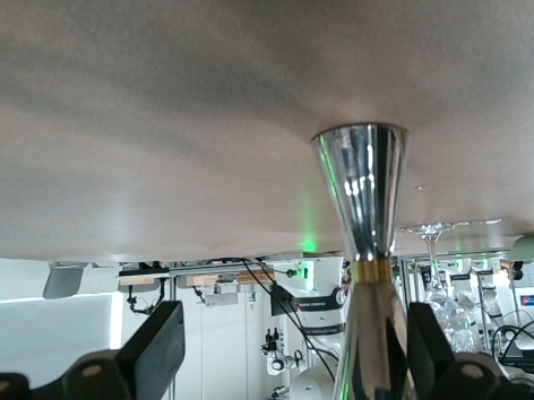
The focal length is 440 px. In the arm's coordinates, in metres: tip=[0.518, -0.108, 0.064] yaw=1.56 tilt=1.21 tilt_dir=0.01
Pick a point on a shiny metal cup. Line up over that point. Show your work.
Shiny metal cup: pixel (360, 156)
Spot straight below the gripper: (283, 148)
Offset right in the image: about 0.030 m
Offset up in the image: about 0.019 m
Image right, in the arm's axes = (cos(yaw), sin(yaw)) = (cos(1.56), sin(1.56)) = (0.011, 1.000)
Image up, in the arm's axes = (-sin(yaw), cos(yaw)) = (-1.000, 0.011)
Move = offset right * image right + offset up * image up = 0.030 * (0.011, 1.000) + 0.019 * (-1.000, 0.011) = (-0.019, 0.030) m
Goal = tip + move = (0.518, -0.108) + (-0.019, 0.030) = (0.499, -0.078) m
Length of the move = sqrt((-0.019)^2 + 0.030^2) = 0.036 m
Already lined up (within 0.02 m)? 0.036 >= 0.02, so no
